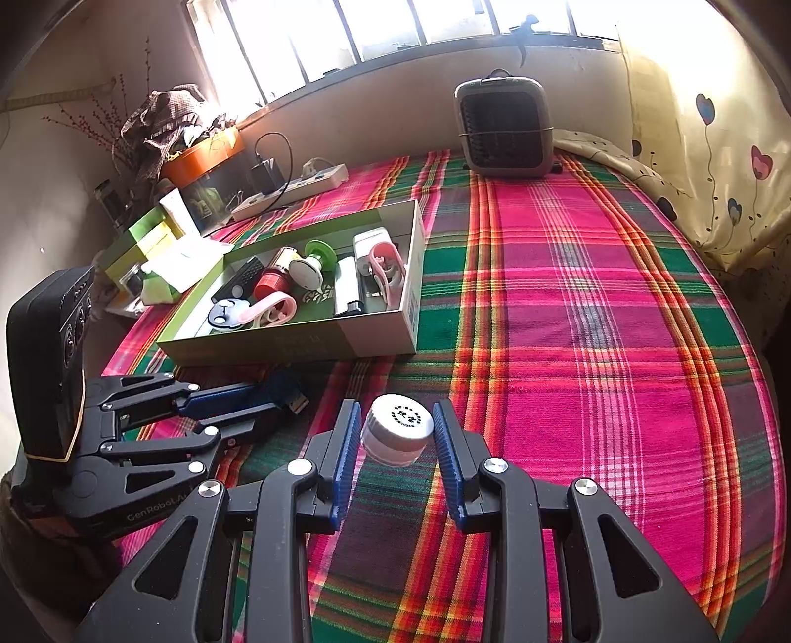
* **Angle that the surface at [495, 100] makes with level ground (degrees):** 83 degrees
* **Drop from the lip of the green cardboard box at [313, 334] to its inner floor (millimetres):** 34 mm
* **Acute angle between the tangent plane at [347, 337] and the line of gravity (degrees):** 2 degrees
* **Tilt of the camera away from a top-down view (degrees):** 48 degrees
